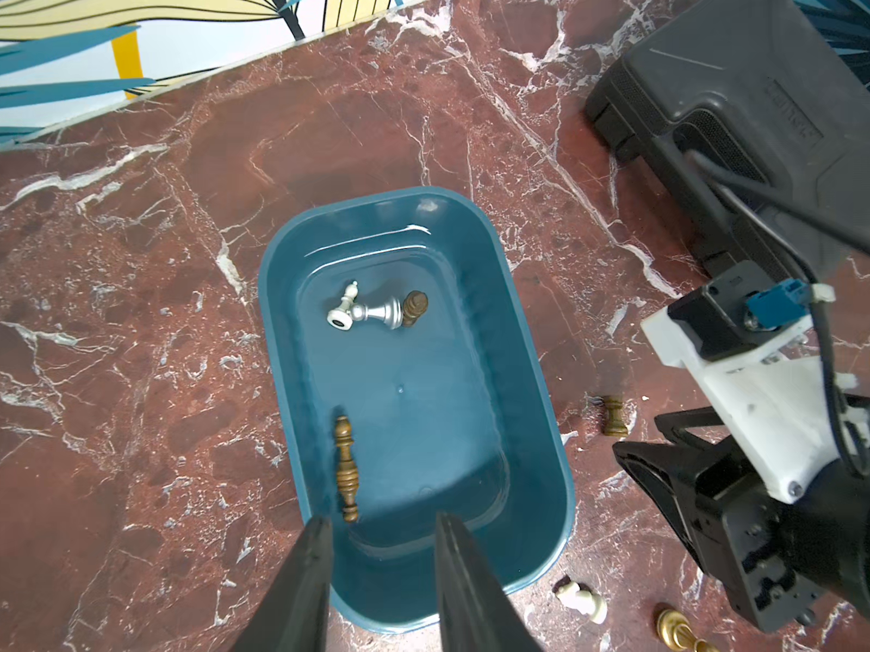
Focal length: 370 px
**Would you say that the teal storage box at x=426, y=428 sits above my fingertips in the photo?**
yes

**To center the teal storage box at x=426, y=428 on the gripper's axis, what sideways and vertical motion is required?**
right: 0.034 meters; down: 0.111 meters

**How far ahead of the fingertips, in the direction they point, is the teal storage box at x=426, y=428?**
0.159 meters

